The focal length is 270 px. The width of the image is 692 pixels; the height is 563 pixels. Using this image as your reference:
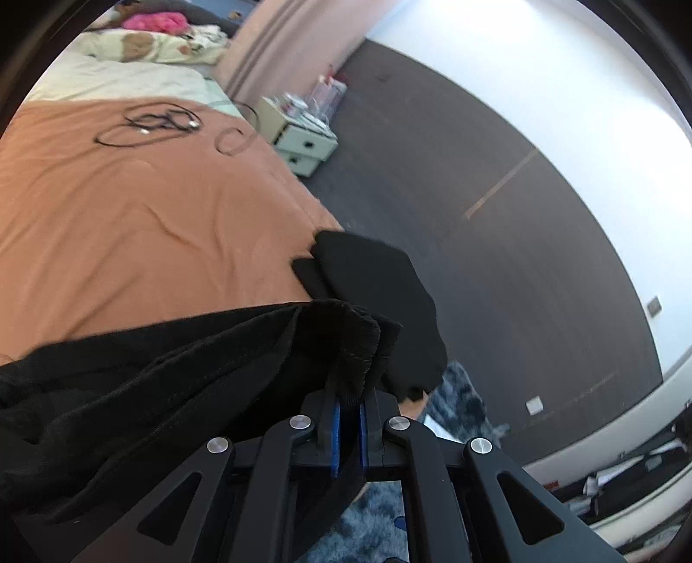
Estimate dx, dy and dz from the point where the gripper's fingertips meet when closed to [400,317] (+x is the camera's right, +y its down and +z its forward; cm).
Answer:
(9.6, -0.2, 34.7)

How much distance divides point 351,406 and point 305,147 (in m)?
1.571

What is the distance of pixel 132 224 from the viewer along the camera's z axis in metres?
0.297

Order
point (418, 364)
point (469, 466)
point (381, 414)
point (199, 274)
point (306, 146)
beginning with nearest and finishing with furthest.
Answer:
point (469, 466), point (381, 414), point (199, 274), point (418, 364), point (306, 146)

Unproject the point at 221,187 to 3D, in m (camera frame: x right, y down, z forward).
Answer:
(-0.242, -0.215, 0.440)

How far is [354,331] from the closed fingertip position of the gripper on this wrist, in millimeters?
43

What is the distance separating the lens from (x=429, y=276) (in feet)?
4.472

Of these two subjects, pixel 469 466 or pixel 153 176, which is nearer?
pixel 469 466

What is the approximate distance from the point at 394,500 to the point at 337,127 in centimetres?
191.1

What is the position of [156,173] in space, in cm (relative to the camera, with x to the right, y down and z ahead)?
(-34.9, -22.9, 35.6)

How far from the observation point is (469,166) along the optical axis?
3.594 ft

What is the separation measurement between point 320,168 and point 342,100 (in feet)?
1.610

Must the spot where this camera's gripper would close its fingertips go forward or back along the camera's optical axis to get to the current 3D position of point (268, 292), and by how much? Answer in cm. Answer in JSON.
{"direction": "forward", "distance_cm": 27.4}

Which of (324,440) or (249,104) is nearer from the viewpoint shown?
(324,440)

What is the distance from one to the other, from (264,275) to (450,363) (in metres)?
1.272

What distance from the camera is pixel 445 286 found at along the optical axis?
1.327 m

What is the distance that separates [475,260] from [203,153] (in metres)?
1.210

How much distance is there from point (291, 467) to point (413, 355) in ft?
1.334

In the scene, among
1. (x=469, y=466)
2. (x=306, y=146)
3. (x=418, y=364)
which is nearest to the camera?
(x=469, y=466)

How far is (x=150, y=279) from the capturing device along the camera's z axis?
0.289 metres

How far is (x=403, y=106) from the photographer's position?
1.166m

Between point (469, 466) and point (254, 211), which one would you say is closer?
point (469, 466)

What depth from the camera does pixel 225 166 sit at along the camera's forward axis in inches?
18.44

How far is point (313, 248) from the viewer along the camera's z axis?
448mm

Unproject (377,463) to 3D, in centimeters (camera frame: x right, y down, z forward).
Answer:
(0.8, 4.6, 6.6)

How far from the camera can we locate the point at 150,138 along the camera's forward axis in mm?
388

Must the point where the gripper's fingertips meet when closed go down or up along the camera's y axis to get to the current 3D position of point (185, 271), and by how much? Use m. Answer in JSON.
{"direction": "up", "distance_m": 0.075}
